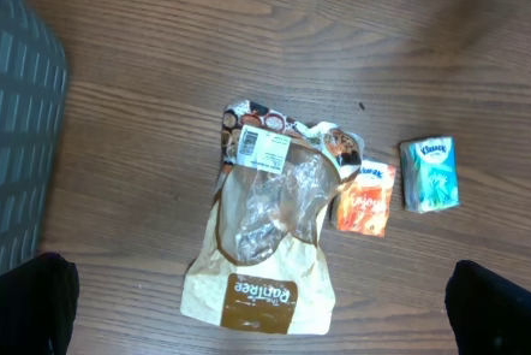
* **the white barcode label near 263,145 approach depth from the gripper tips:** 26.7 cm
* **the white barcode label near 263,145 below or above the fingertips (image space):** above
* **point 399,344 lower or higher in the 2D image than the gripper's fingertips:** lower
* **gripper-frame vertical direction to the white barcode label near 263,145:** down
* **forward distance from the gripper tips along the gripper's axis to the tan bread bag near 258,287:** 20.3 cm
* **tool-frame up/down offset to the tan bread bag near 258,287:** 21.9 cm down
